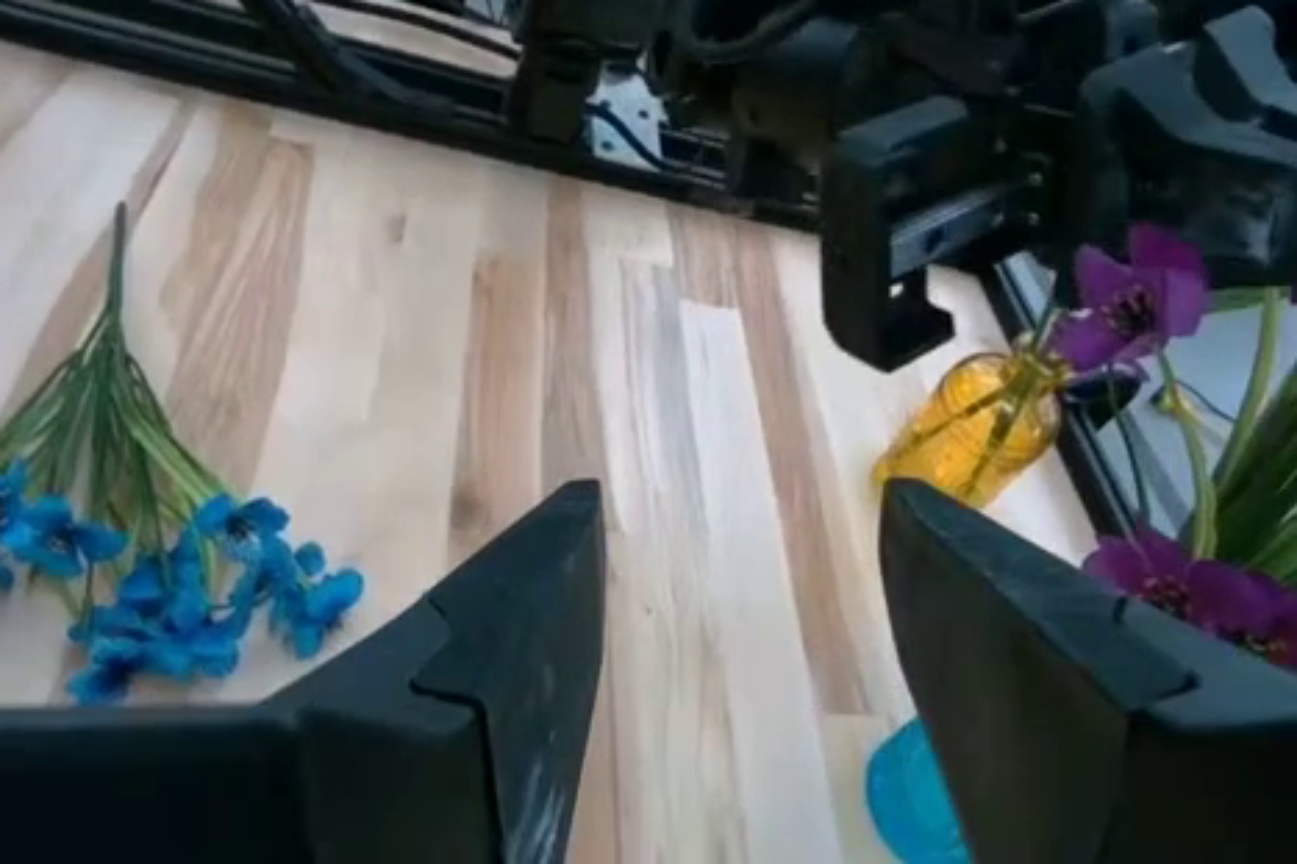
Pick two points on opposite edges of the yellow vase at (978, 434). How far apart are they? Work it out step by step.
Real size ≈ 5.8 cm
Endpoints: (931, 397), (1020, 468)
Apparent size = √((1020 - 931)² + (468 - 397)²) = 114 px
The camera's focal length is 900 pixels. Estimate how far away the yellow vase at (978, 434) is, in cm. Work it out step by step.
Distance from the camera = focal length · real size / apparent size = 900 · 5.8 / 114 = 45.8 cm
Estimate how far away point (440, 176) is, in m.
0.582
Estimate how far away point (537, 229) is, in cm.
57.8
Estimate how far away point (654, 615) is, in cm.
41.9
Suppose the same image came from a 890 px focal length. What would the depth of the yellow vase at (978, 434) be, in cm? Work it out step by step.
Distance from the camera = focal length · real size / apparent size = 890 · 5.8 / 114 = 45.3 cm
